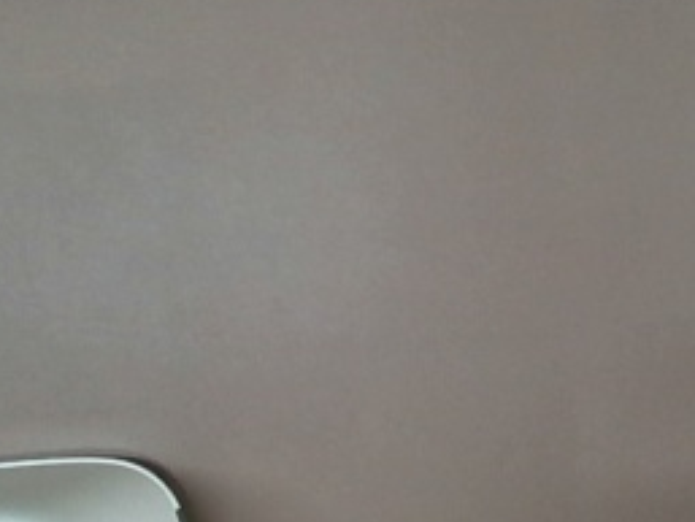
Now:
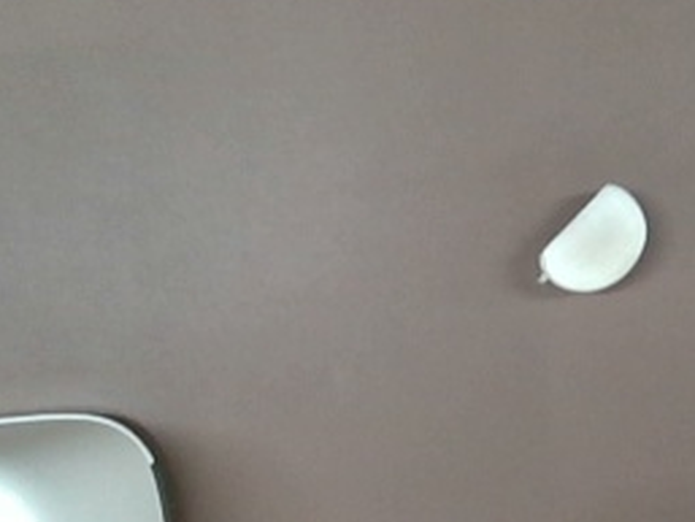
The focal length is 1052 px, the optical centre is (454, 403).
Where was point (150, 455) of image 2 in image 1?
[175, 500]
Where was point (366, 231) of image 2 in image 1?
[397, 279]
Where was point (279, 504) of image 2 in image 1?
out of view
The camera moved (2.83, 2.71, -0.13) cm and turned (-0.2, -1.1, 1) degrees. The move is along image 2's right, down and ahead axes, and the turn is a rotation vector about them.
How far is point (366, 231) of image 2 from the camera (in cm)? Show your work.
In image 1: (397, 279)
Lens distortion: small
Corrected for the turn = (397, 279) rotated by (0.2, 1.1, -1) degrees = (415, 276)
Shift in x = 415 − 366 = 49 px
Pixels from centre = 415 − 454 = -39 px
Depth = (focal length × move right − pixels from centre × move ahead) ÷ shift = (1052 × 2.83 − (-39) × (-0.13)) ÷ 49 = (2977.16 − 5.07) ÷ 49 = 2972.09 ÷ 49 = 60.7 cm
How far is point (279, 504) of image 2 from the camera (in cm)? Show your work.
In image 1: out of view, so can't triangulate
Estimated depth ≈ 63.6 cm
